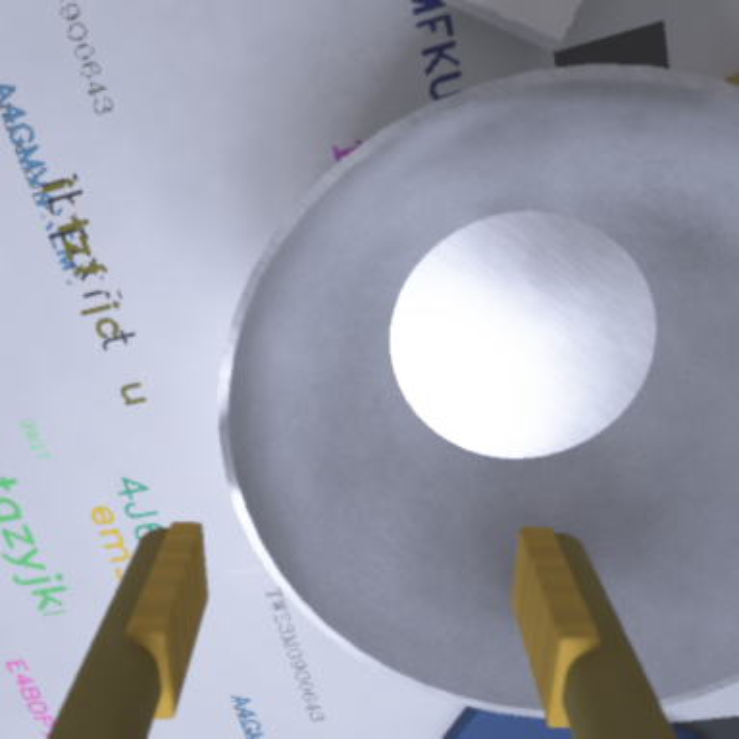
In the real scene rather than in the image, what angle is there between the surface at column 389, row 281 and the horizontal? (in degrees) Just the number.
45
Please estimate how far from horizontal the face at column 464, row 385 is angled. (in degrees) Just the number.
0
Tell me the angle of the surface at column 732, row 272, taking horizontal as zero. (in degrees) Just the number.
53
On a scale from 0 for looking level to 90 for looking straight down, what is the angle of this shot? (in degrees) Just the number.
70
